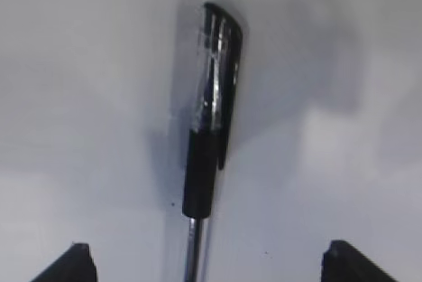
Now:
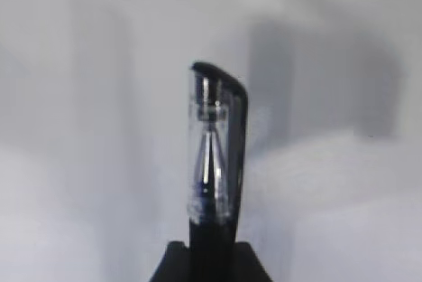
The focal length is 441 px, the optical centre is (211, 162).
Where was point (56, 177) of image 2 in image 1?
[28, 144]
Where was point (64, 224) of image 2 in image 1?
[46, 188]
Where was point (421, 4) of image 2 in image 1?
out of view
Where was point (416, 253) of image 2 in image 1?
[393, 161]
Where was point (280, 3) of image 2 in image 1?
out of view
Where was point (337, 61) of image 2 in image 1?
out of view
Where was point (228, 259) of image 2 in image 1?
on the gripper
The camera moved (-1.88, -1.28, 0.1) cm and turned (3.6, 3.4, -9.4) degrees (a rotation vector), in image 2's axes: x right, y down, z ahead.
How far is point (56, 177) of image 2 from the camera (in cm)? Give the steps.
Match in image 1: (28, 144)
Lens distortion: small
Without the rotation = (28, 144) rotated by (-3.6, -3.4, 9.4) degrees = (0, 139)
Parallax in x = 0 - 56 = -56 px
Pixels from centre = 0 - 211 = -211 px
Depth = (focal length * move right - pixels from centre * move ahead) / parallax = (441 * (-1.88) - (-211) * 0.1) / (-56) = (-829.08 - (-21.1)) / (-56) = -807.98 / (-56) = 14.4 cm
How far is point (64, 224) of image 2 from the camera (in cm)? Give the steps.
Match in image 1: (46, 188)
Lens distortion: small
Without the rotation = (46, 188) rotated by (-3.6, -3.4, 9.4) degrees = (10, 186)
Parallax in x = 10 - 64 = -54 px
Pixels from centre = 10 - 211 = -201 px
Depth = (focal length * move right - pixels from centre * move ahead) / parallax = (441 * (-1.88) - (-201) * 0.1) / (-54) = (-829.08 - (-20.1)) / (-54) = -808.98 / (-54) = 15.0 cm
